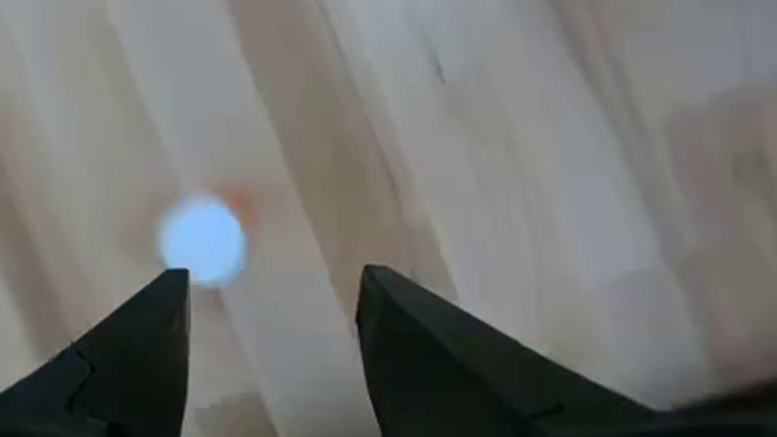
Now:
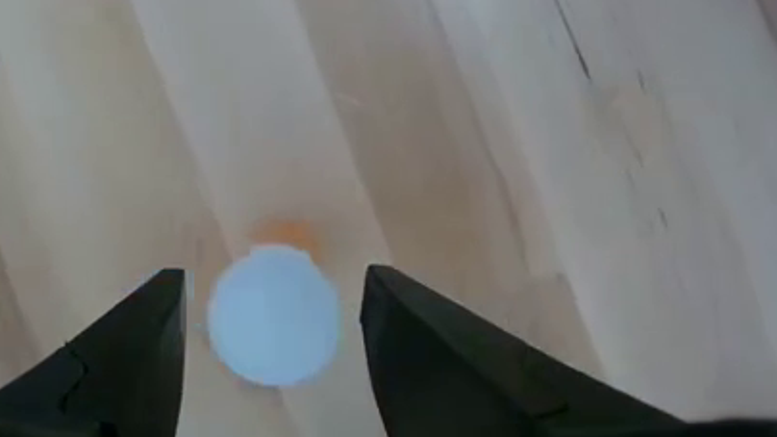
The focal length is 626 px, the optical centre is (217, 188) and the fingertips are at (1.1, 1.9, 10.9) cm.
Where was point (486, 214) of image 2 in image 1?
[373, 181]
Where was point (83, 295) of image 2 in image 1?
[86, 249]
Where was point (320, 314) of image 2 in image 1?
[233, 238]
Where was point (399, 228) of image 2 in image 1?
[311, 190]
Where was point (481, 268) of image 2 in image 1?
[370, 220]
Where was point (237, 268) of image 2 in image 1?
[193, 216]
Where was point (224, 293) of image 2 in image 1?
[181, 230]
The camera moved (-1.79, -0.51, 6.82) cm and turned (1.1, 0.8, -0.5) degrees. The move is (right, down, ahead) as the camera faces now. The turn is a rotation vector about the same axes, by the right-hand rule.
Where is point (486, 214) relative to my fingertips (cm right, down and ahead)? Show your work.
Same point in image 1: (373, 181)
Lens distortion: small
Without the rotation = (373, 181) rotated by (-1.1, -0.8, 0.5) degrees = (364, 194)
Disparity in x = 364 − 486 = -122 px
Pixels from centre = 364 − 217 = 147 px
Depth = (focal length × move right − pixels from centre × move ahead) / disparity = (626 × (-1.79) − 147 × 6.82) / (-122) = (-1120.54 − 1002.54) / (-122) = -2123.08 / (-122) = 17.4 cm
Right of the camera = (x − centre x) × depth / focal length = (486 − 217) × 17.4 / 626 = 7.5 cm
Down from the camera = (y − centre y) × depth / focal length = (214 − 188) × 17.4 / 626 = 0.7 cm
From the fingertips = (right, down, depth) − fingertips = (7.5, 0.7, 17.4) − (1.1, 1.9, 10.9) = (6.4, -1.2, 6.5) cm
Between the fingers? no
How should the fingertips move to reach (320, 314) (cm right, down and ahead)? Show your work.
Same point in image 1: (233, 238)
Lens distortion: small
Without the rotation = (233, 238) rotated by (-1.1, -0.8, 0.5) degrees = (224, 250)
Disparity in x = 224 − 320 = -96 px
Pixels from centre = 224 − 217 = 7 px
Depth = (focal length × move right − pixels from centre × move ahead) / disparity = (626 × (-1.79) − 7 × 6.82) / (-96) = (-1120.54 − 47.74) / (-96) = -1168.28 / (-96) = 12.2 cm
Right of the camera = (x − centre x) × depth / focal length = (320 − 217) × 12.2 / 626 = 2.0 cm
Down from the camera = (y − centre y) × depth / focal length = (314 − 188) × 12.2 / 626 = 2.5 cm
From the fingertips = (right, down, depth) − fingertips = (2.0, 2.5, 12.2) − (1.1, 1.9, 10.9) = (0.9, 0.6, 1.3) cm
Between the fingers? maybe
